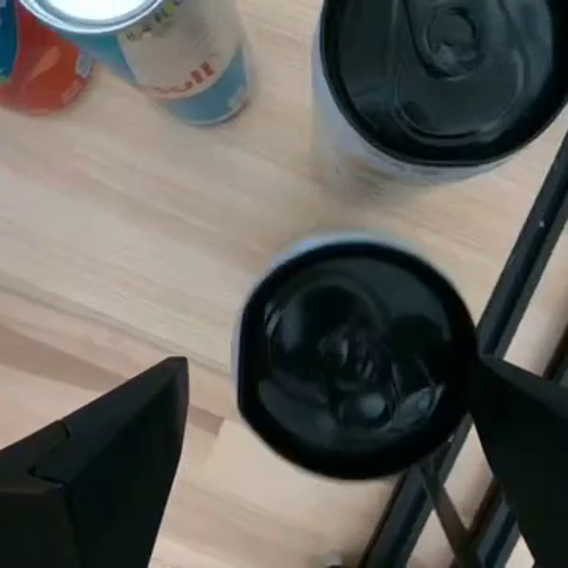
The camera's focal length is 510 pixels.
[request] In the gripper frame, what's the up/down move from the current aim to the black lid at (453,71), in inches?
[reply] 2.4 inches up
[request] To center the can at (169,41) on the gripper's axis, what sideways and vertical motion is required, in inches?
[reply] 1.8 inches to the left, then 2.8 inches up
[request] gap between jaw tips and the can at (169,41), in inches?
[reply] 4.3 inches
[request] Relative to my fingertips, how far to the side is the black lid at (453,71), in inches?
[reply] 0.9 inches to the right
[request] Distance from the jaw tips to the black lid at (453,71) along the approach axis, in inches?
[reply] 0.7 inches
